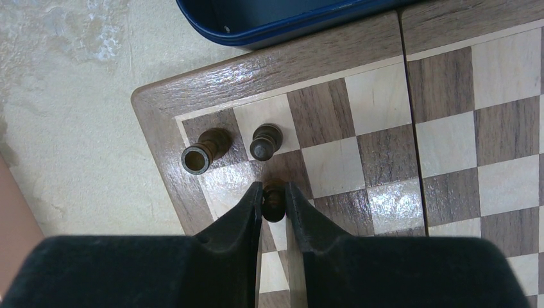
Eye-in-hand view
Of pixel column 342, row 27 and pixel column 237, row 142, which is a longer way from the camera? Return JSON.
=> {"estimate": "pixel column 237, row 142"}
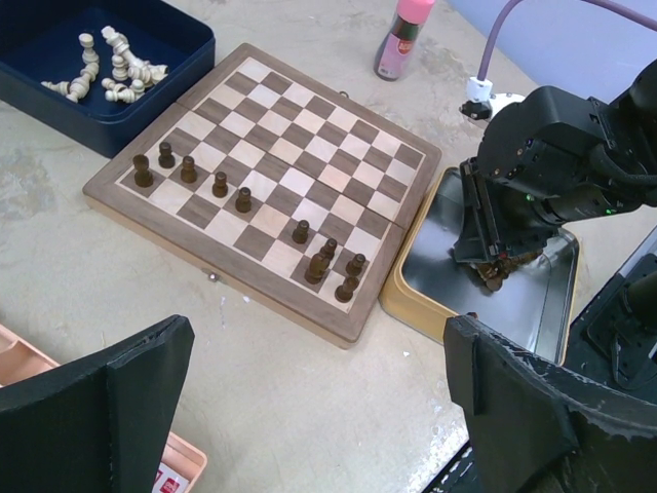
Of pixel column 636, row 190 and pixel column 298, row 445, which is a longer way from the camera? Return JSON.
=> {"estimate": "pixel column 298, row 445"}
